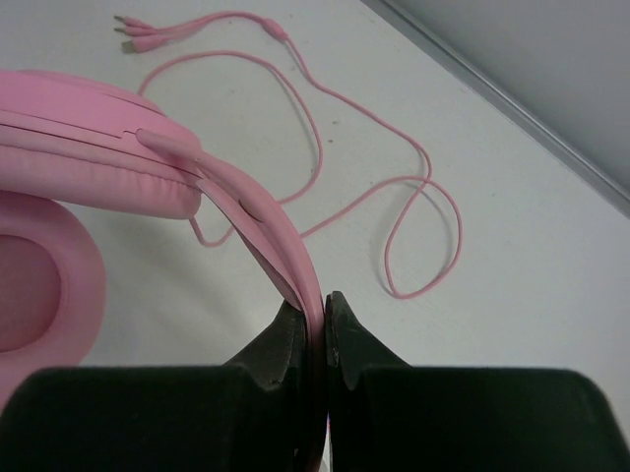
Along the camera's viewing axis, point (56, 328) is 202 millimeters out.
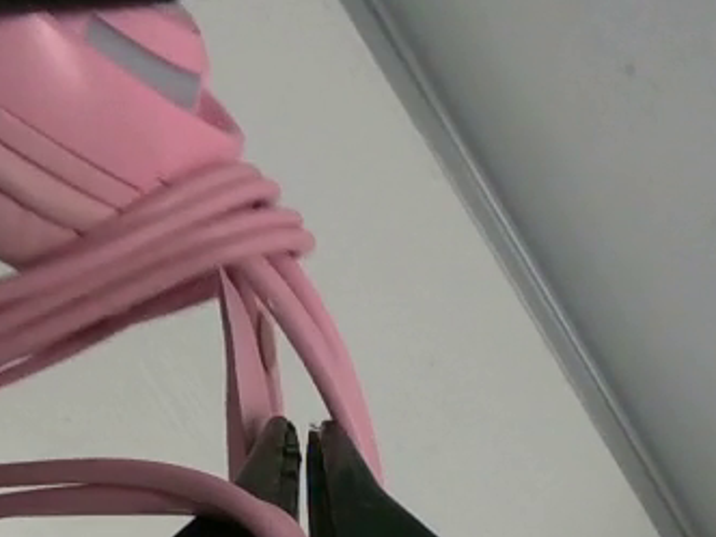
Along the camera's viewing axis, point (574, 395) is 738 millimeters out.
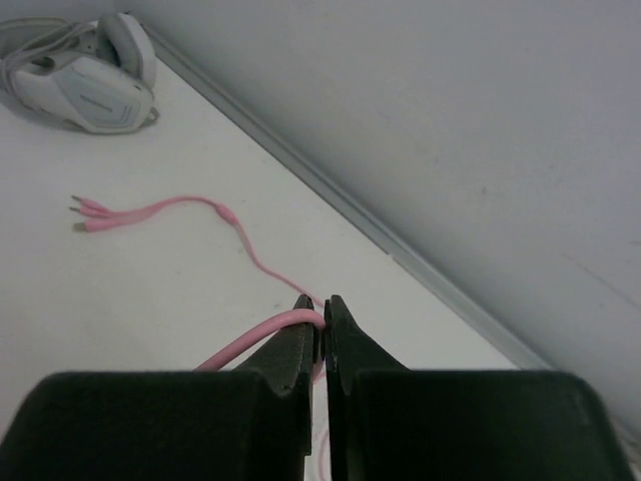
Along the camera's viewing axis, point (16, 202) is 458 millimeters out.
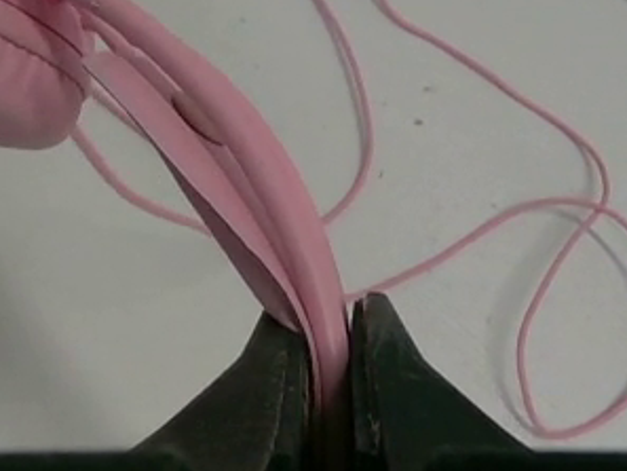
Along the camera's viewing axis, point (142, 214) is 462 millimeters out.
